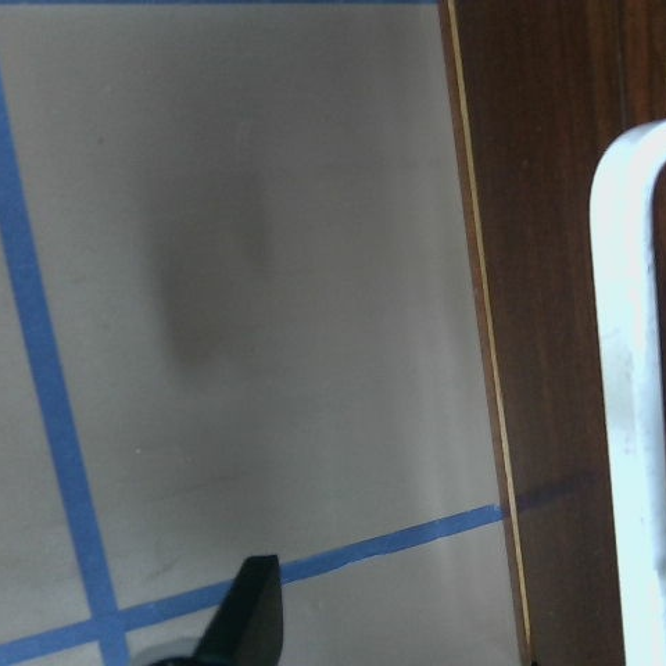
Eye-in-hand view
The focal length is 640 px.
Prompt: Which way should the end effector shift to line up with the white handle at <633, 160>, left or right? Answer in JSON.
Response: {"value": "right"}

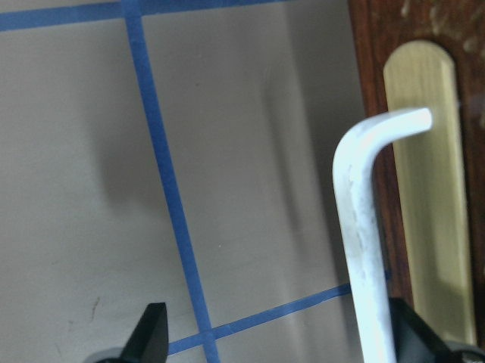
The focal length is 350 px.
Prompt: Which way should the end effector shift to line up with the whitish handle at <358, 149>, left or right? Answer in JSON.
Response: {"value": "right"}

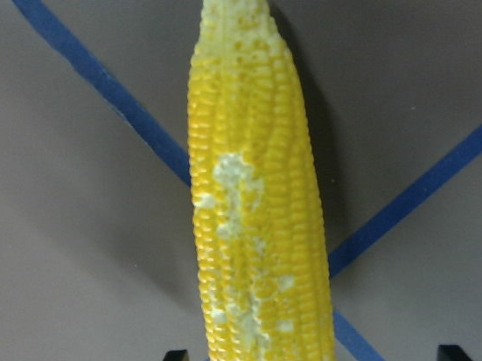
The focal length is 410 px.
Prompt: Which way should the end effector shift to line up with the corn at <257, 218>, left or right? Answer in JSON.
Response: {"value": "left"}

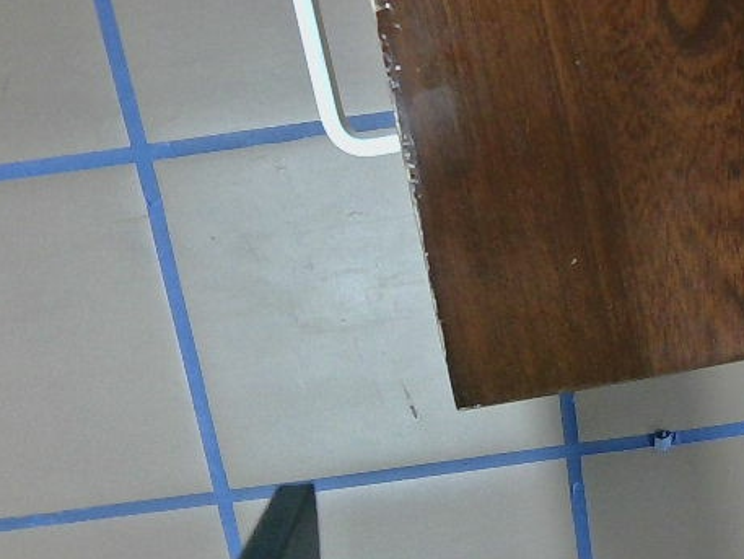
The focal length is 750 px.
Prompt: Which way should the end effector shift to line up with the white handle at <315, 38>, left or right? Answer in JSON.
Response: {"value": "left"}

